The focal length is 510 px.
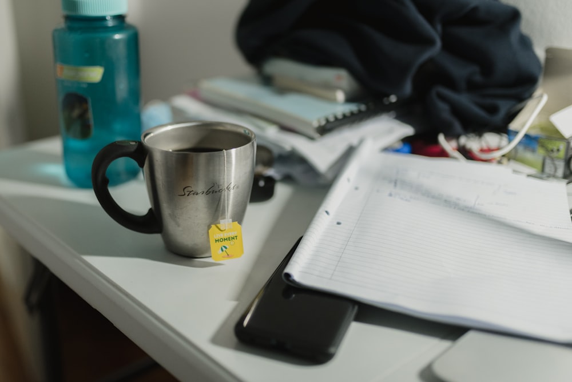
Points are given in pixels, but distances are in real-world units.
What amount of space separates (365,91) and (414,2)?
131mm

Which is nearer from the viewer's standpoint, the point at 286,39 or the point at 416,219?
the point at 416,219

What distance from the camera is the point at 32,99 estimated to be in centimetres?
101

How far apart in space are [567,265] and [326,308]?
0.20m

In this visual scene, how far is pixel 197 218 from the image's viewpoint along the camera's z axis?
408 millimetres

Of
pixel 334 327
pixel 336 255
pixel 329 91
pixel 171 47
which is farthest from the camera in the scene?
pixel 171 47

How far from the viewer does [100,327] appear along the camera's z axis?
1071 millimetres

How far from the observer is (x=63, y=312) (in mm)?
1089

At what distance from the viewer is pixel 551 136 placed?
59cm

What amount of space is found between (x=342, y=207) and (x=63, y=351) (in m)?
0.81

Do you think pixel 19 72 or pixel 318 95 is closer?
pixel 318 95

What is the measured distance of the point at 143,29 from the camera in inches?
46.7

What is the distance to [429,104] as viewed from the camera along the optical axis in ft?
2.20

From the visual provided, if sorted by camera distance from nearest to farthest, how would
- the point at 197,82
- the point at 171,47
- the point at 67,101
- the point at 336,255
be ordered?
the point at 336,255, the point at 67,101, the point at 197,82, the point at 171,47

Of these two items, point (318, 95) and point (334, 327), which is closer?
point (334, 327)

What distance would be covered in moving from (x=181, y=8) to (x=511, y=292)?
3.14 ft

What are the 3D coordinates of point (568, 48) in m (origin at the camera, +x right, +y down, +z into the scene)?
(0.35, -0.17, 0.62)

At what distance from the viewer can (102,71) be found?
0.54 metres

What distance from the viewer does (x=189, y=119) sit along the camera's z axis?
70cm

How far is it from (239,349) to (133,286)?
0.38 feet

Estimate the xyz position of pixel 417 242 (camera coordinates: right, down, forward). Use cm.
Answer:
(11, 4, 42)

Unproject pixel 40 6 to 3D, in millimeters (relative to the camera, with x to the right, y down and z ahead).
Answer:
(-466, -351, 965)

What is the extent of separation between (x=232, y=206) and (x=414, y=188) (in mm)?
197
